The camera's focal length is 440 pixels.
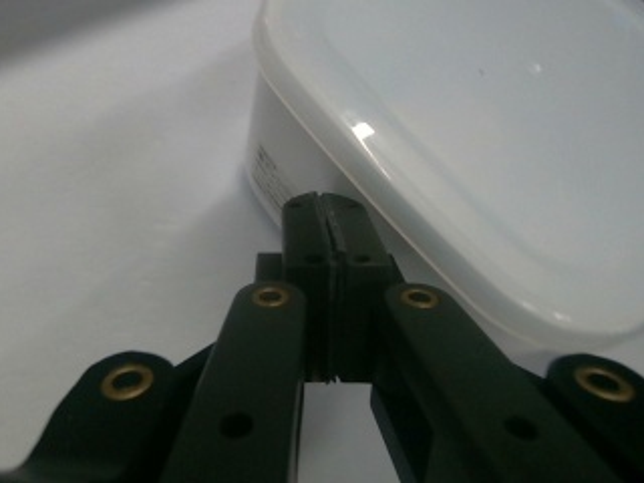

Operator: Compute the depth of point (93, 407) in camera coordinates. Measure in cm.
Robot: ~5.4 cm.
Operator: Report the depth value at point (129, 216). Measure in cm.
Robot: ~13.5 cm.
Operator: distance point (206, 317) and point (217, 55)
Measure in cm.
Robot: ~11.0 cm.
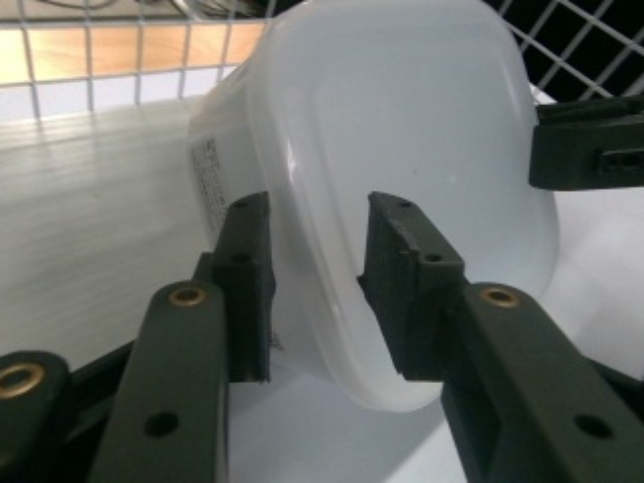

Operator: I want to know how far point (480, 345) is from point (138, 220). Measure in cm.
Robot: ~15.5 cm.
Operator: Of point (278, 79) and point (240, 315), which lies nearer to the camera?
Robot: Point (240, 315).
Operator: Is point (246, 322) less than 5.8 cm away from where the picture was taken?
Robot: No.
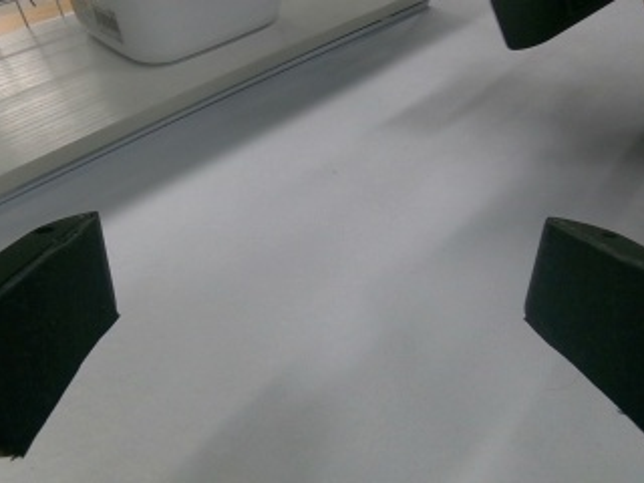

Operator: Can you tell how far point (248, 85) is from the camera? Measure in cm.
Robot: ~26.9 cm.
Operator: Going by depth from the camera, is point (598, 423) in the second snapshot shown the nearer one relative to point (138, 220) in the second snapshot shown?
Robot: Yes.
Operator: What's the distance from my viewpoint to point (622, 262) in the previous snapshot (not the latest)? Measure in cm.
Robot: ~32.7 cm.
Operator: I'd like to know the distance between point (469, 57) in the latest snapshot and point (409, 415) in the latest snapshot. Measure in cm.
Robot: ~25.9 cm.
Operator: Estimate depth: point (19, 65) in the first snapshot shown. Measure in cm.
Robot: ~14.7 cm.
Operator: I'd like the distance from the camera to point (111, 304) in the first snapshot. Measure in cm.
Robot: ~12.2 cm.
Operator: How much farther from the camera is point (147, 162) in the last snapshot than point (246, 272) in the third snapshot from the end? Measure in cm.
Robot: 8.3 cm.
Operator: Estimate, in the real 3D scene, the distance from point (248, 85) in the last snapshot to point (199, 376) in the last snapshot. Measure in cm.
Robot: ~18.8 cm.
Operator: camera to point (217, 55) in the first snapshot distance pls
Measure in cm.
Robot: ~17.6 cm.
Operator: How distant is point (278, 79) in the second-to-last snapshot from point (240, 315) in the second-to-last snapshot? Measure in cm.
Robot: ~6.3 cm.
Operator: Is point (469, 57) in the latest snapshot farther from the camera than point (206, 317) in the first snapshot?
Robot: Yes.
